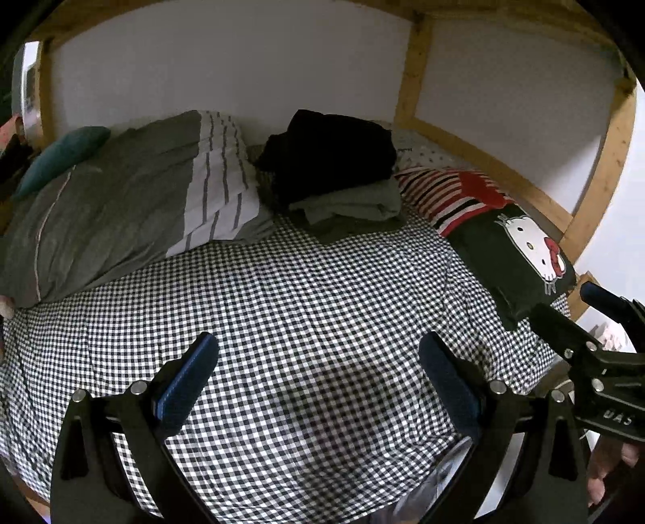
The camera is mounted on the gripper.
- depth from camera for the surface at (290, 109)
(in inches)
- Somewhere near 40.2 in.
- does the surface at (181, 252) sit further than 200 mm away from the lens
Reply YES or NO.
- YES
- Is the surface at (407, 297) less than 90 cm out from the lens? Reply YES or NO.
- YES
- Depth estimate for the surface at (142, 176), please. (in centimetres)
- Somewhere near 56.4 cm.
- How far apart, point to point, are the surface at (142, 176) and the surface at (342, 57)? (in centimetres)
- About 106.2 cm apart.
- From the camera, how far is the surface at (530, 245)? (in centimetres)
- Around 49.9 cm.
